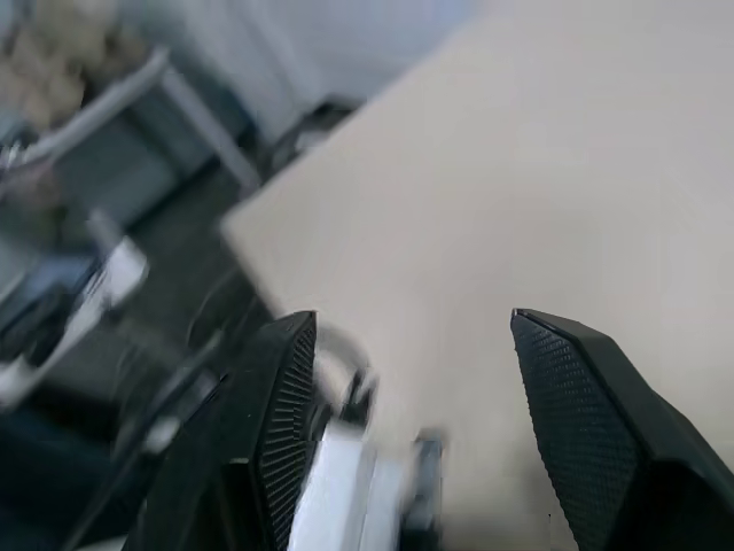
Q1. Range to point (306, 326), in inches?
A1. Point (306, 326) sits about 3.6 inches away.

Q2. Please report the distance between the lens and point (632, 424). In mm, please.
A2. Roughly 61 millimeters.

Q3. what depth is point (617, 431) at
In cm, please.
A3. 6.2 centimeters or so.

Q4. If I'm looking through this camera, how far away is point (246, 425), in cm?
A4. I'd say 6.1 centimeters.

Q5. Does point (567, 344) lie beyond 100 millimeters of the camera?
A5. nope

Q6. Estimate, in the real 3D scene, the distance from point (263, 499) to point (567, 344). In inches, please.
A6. It's about 2.1 inches.

